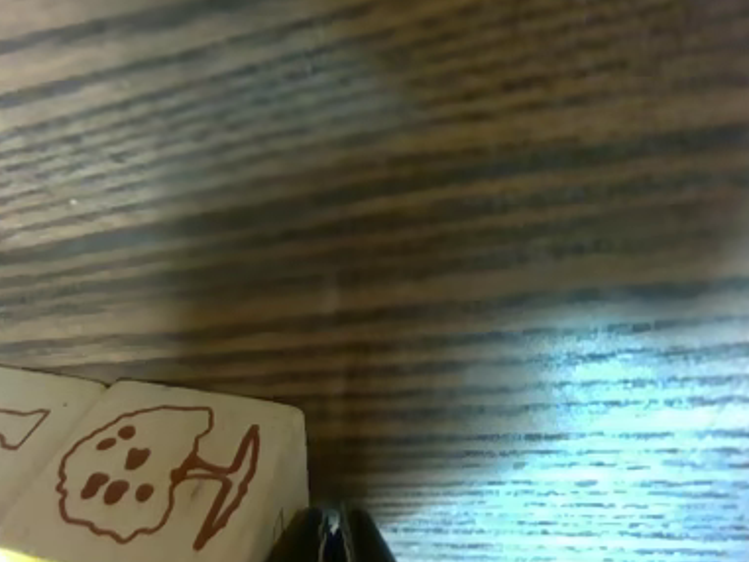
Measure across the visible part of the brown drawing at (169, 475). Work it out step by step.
Real span: about 2.5 cm
Edge pixels: (61, 467), (249, 482)
Apparent span = sqrt((249 - 61)^2 + (482 - 467)^2) = 189 px
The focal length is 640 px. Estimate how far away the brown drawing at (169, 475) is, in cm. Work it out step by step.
Distance = focal length * real span / apparent span = 640 * 2.5 / 189 = 8.5 cm
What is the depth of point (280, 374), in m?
0.087
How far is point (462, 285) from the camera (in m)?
0.073
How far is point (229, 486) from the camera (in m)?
0.078
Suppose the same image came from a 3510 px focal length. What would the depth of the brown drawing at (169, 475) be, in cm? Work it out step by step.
Distance = focal length * real span / apparent span = 3510 * 2.5 / 189 = 46.4 cm
